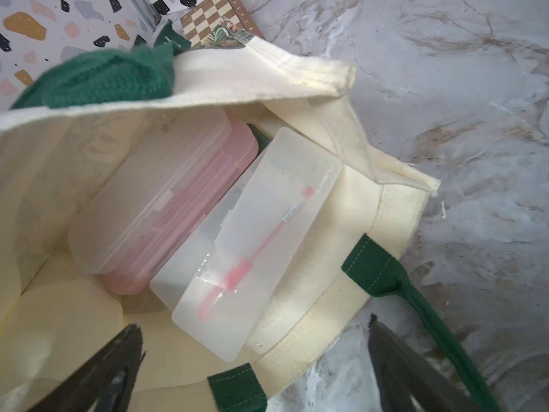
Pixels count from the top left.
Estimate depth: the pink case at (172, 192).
approx. 23.2cm

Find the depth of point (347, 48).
approx. 33.3cm

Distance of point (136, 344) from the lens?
approx. 8.8cm

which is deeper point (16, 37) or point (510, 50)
point (16, 37)

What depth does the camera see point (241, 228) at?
approx. 20.6cm

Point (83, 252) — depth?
approx. 22.8cm

